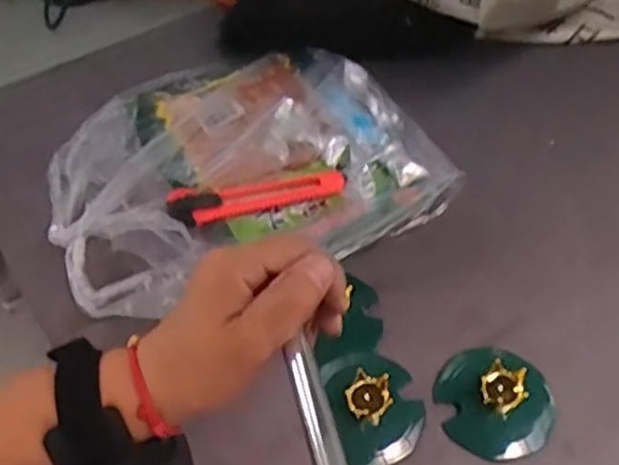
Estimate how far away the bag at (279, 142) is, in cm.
54.7
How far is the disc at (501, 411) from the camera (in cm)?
45.6
